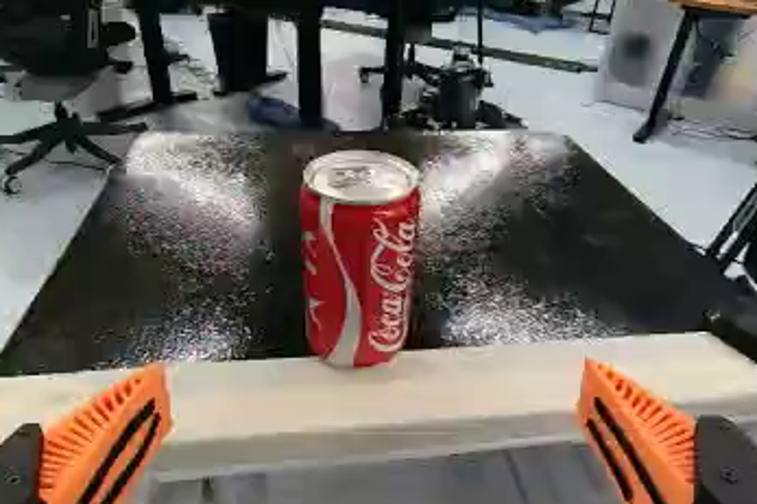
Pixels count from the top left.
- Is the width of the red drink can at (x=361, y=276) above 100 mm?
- no
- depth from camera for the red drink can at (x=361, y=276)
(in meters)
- around 0.246 m
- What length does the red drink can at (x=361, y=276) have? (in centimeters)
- around 11.2 cm
